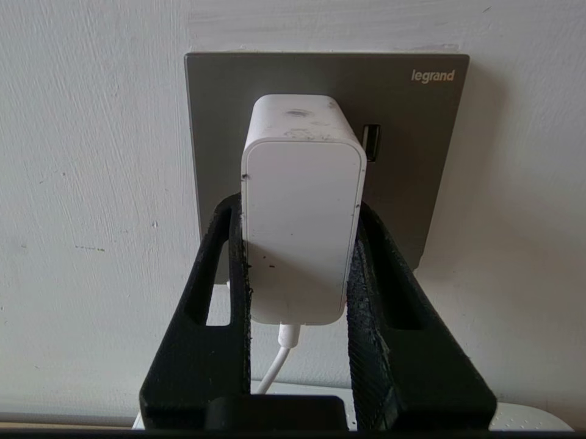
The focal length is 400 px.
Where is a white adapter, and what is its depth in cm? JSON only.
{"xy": [302, 207], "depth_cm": 10.1}
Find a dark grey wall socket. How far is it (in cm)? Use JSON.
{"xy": [416, 152], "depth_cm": 13.6}
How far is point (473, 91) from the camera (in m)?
0.131
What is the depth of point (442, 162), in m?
0.137
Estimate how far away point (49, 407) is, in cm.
23.3
